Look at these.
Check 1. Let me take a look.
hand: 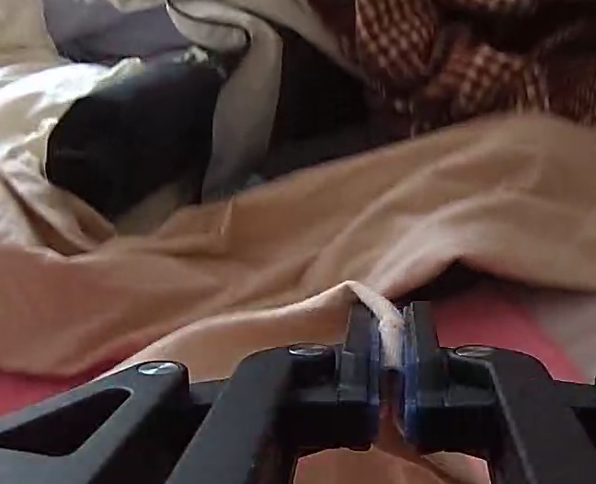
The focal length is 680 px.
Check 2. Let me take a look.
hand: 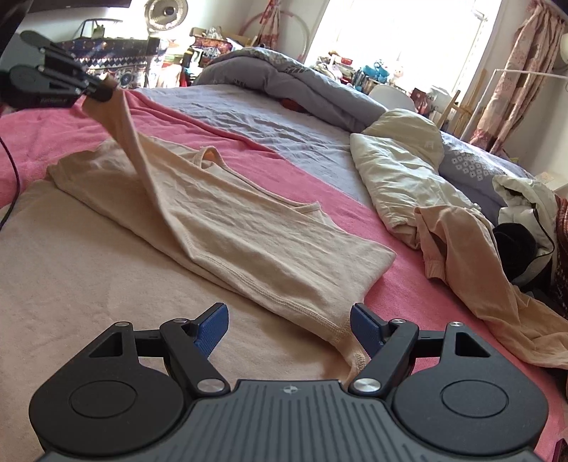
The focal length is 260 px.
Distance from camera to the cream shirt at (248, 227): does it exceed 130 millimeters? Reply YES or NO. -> YES
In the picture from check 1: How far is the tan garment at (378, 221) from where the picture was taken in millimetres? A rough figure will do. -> about 447 millimeters
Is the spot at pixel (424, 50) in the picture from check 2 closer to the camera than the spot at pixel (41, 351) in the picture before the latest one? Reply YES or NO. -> NO
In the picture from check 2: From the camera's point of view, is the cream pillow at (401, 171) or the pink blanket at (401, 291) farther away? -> the cream pillow
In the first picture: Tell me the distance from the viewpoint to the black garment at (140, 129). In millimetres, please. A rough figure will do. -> about 472 millimeters
